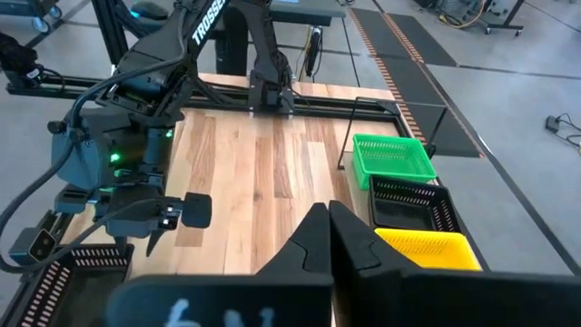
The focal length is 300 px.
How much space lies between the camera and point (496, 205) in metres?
1.933

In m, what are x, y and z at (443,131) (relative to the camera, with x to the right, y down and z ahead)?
(1.259, -0.282, 2.467)

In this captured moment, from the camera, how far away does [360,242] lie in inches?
2.82

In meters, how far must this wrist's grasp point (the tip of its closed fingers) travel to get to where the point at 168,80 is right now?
0.294

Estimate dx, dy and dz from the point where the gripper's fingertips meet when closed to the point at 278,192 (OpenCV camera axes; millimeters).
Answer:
(-47, 41, 526)

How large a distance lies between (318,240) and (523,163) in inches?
113.33

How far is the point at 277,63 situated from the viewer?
71.4 centimetres

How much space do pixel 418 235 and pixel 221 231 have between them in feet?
1.144

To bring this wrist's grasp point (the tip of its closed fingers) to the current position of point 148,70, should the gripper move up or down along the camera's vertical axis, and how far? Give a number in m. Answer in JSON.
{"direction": "up", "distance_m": 0.121}

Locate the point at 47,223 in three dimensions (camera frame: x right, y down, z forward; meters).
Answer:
(-0.406, 0.097, 0.474)

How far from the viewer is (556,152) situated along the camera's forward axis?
2494 mm

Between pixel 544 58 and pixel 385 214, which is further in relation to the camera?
pixel 544 58

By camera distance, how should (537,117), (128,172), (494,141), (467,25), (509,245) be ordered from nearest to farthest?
(128,172) < (509,245) < (494,141) < (537,117) < (467,25)

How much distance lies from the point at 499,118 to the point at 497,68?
1.261 metres

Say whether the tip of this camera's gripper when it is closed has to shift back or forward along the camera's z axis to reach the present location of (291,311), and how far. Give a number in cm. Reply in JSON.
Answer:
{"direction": "back", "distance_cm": 7.5}

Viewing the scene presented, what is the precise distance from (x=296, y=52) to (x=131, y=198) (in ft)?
9.511

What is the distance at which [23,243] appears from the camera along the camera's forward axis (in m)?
0.431

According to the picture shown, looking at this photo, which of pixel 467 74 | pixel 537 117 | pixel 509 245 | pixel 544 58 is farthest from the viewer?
pixel 544 58

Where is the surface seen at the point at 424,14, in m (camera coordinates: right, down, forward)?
(2.133, -2.465, 4.774)

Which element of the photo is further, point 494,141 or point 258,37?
point 494,141

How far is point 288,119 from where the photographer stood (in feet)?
2.697

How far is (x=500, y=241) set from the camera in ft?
5.652

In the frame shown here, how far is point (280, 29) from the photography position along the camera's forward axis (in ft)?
10.647

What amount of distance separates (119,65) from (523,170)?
2.761 metres

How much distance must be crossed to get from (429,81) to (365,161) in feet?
9.401

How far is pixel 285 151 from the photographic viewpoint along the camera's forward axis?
72.8 centimetres

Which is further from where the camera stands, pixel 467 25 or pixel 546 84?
pixel 467 25
